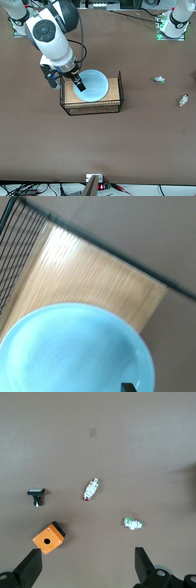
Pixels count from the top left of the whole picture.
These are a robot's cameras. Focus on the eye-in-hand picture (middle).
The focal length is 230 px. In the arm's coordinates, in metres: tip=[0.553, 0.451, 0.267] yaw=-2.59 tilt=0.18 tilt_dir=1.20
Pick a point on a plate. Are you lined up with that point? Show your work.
Plate: at (76, 372)
Where the gripper would land: (74, 334)
Offset right in the image ≈ 0.001 m
Offset up in the image ≈ -0.051 m
Image right, in the arm's axes = (cos(yaw), sin(yaw)) = (cos(-2.59), sin(-2.59)) = (-0.852, -0.524)
Image up, in the arm's axes = (-sin(yaw), cos(yaw)) = (0.524, -0.852)
Move = offset right × image right + offset up × image up = 0.001 × (-0.852, -0.524) + (-0.051) × (0.524, -0.852) = (-0.028, 0.043) m
New position = tip + move = (0.553, 0.451) + (-0.028, 0.043) = (0.525, 0.494) m
Length of the move = √((-0.028)² + 0.043²) = 0.051 m
Lined up (within 0.02 m)? 0.051 ≥ 0.02, so no
